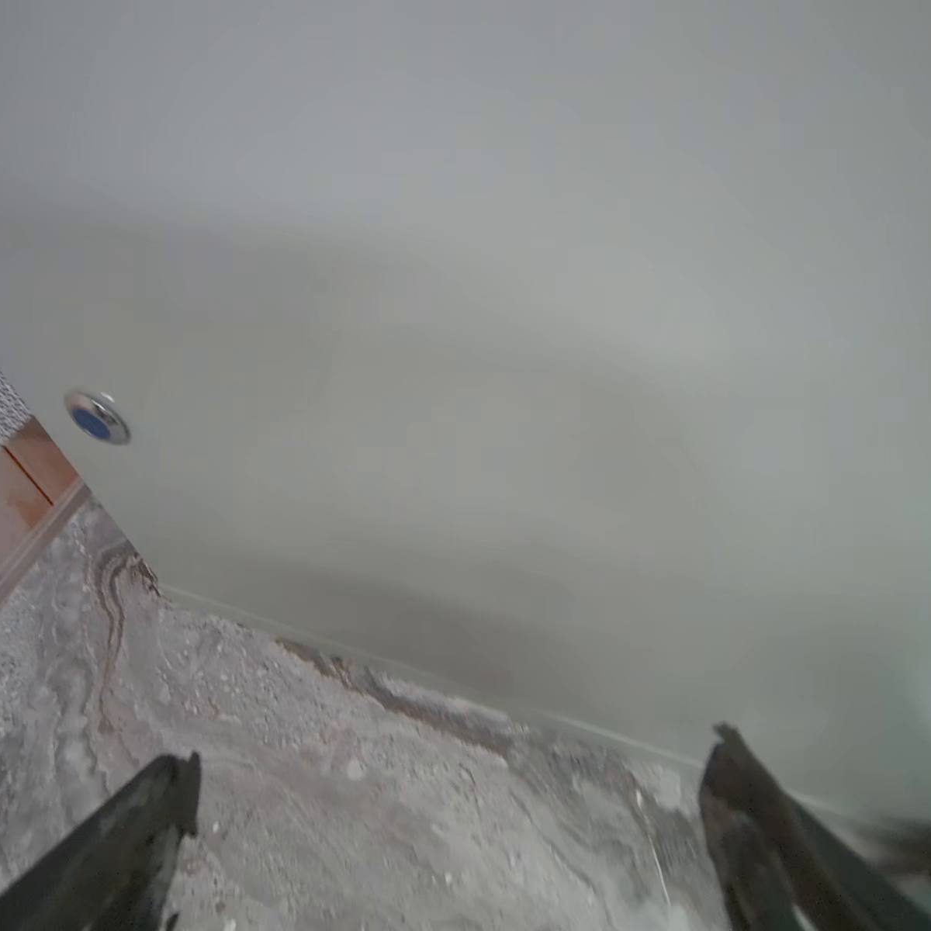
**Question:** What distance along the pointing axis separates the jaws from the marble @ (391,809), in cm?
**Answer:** 11.9 centimetres ahead.

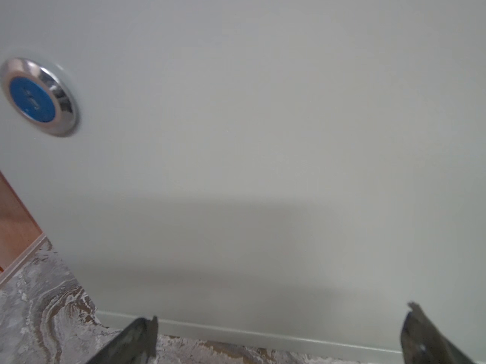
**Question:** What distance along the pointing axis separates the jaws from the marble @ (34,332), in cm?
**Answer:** 6.8 centimetres ahead.

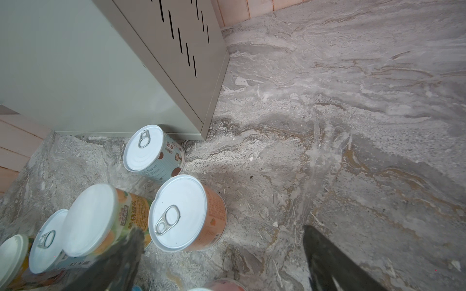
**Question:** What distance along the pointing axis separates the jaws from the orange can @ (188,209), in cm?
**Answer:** 6.6 centimetres ahead.

